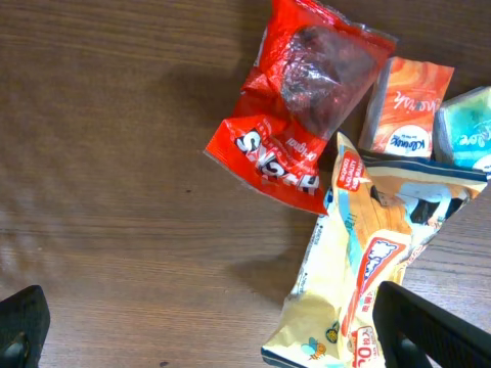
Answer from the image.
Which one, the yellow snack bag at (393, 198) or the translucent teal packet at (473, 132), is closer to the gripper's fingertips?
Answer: The yellow snack bag
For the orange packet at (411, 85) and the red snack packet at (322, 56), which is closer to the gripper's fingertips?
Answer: The red snack packet
